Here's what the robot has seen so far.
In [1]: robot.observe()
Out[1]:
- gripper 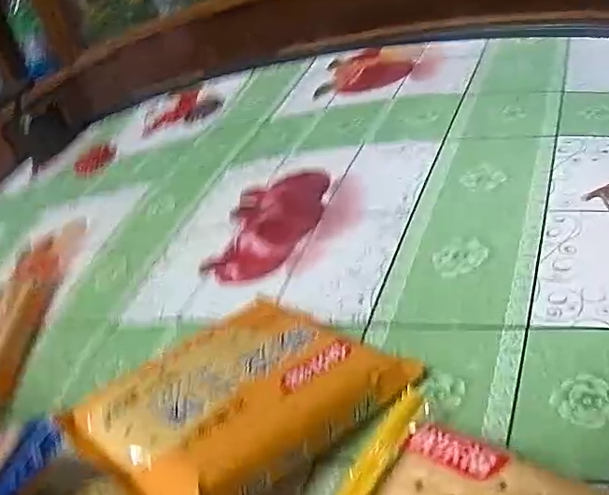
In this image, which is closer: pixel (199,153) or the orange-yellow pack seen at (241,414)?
The orange-yellow pack seen at (241,414).

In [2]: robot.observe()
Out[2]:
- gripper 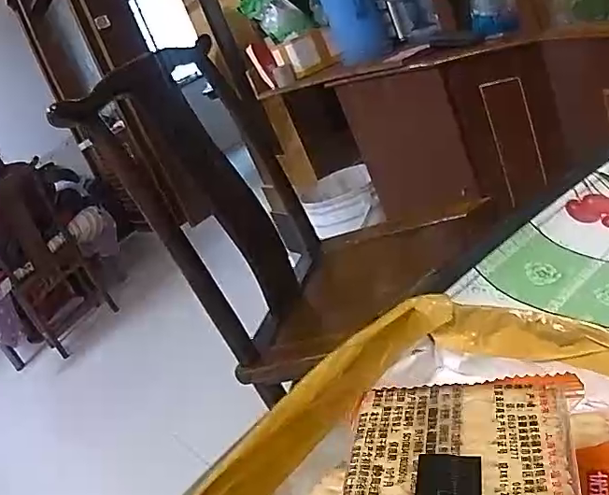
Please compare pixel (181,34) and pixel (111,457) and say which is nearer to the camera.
Pixel (111,457).

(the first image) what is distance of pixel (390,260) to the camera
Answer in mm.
Approx. 240 millimetres.

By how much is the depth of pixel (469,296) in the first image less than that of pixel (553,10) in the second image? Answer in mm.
1012 millimetres.

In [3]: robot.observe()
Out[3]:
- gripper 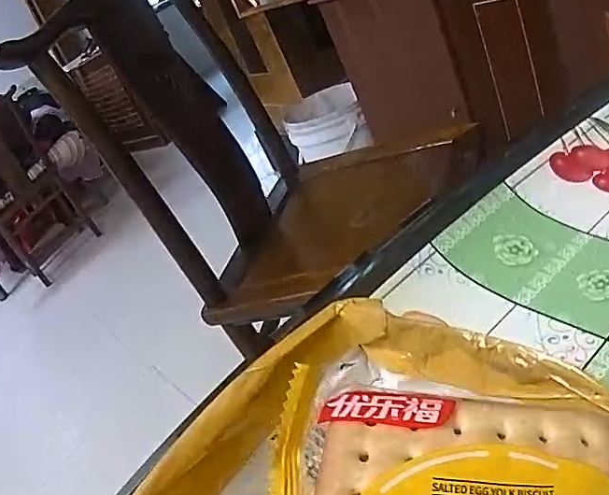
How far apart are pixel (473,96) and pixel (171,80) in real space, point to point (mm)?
Approx. 762 millimetres.

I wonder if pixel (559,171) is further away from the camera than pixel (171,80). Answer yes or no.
No.

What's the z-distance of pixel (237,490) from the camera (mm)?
Approx. 197 millimetres.

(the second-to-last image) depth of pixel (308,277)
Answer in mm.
Approx. 1104 millimetres.

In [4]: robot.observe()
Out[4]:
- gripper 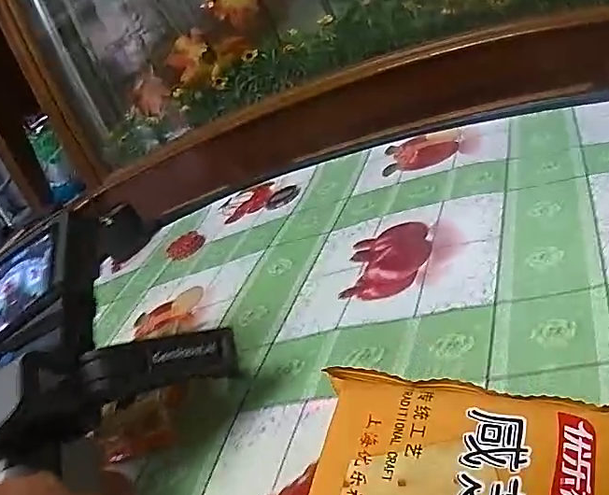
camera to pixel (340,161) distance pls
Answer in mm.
Approx. 598 millimetres.

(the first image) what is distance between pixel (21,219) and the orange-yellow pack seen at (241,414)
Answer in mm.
Approx. 422 millimetres.

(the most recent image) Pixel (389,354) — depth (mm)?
Approx. 295 millimetres.

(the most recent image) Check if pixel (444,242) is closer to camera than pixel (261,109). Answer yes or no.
Yes.

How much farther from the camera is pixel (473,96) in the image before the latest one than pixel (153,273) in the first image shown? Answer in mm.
1029 millimetres.

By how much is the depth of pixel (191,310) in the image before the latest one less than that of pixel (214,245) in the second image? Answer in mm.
1316 millimetres.

